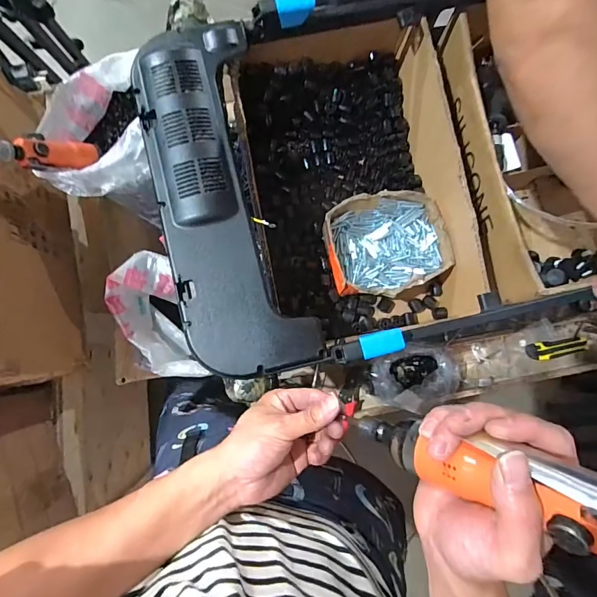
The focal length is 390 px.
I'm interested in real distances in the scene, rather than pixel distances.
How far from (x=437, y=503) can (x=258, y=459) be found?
14.9 cm

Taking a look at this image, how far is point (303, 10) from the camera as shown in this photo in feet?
1.79

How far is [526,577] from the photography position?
0.20 metres

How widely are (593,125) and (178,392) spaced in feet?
2.87

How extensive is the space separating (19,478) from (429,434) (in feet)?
2.10

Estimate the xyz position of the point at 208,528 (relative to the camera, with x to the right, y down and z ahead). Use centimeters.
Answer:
(-8.0, 20.4, 34.8)

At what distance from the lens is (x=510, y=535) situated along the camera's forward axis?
0.671ft

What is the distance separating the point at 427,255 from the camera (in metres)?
0.68

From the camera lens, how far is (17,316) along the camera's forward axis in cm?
56.0

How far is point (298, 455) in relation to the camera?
0.39 meters

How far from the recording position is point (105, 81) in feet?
2.08

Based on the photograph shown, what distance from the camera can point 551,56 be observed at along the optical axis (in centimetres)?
33.7

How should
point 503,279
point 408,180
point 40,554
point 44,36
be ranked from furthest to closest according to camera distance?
1. point 44,36
2. point 408,180
3. point 503,279
4. point 40,554

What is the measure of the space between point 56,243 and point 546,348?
1040 millimetres

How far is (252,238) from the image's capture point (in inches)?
20.15

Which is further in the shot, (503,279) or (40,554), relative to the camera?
(503,279)

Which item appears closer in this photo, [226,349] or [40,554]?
[40,554]

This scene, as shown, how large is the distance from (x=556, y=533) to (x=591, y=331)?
0.88 meters

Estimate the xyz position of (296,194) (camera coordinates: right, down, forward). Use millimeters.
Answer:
(-4, -190, 716)

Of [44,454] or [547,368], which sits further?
[547,368]

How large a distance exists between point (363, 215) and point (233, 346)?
0.35 m

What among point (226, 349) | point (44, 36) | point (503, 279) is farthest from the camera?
point (44, 36)

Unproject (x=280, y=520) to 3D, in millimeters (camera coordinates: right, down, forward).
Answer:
(-17, 212, 374)
